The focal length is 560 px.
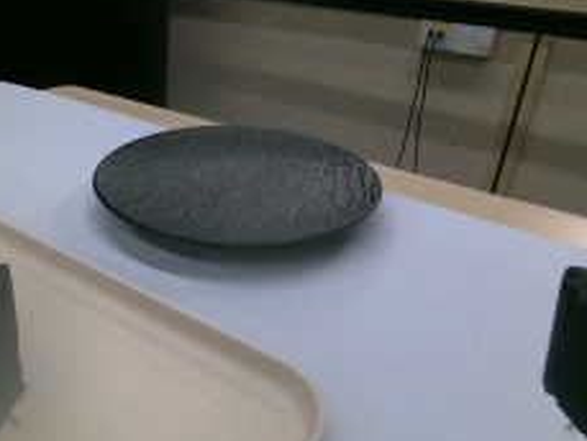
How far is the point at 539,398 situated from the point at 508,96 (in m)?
1.351

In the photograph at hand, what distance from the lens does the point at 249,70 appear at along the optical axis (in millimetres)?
1773

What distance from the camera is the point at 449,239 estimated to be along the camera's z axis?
1.306 feet

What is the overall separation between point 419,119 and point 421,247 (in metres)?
1.280

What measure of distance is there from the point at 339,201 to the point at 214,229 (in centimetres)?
9.6

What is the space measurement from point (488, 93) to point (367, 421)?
1.405m

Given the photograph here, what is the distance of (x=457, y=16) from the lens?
1.304 metres

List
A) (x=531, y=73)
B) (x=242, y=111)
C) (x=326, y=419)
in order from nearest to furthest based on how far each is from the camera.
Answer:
(x=326, y=419), (x=531, y=73), (x=242, y=111)

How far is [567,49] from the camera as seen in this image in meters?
1.399

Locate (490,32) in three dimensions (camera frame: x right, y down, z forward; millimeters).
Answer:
(472, -456, 1438)

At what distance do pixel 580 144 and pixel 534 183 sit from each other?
14.2cm

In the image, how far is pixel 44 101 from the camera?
1.977ft

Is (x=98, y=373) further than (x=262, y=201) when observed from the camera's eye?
No

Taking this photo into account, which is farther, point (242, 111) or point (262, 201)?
point (242, 111)

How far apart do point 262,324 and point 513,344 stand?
0.131m

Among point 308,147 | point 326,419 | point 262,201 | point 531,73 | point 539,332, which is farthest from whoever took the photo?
point 531,73

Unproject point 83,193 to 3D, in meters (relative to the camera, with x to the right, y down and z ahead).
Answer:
(-0.161, -0.021, 0.411)

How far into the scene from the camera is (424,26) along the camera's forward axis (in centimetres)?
149.9

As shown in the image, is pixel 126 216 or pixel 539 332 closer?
pixel 539 332

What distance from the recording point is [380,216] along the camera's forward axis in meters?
0.421

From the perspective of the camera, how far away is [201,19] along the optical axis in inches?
70.27

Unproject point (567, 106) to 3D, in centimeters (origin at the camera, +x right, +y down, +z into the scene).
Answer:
(65.5, -27.3, 144.1)

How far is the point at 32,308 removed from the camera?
0.280 meters
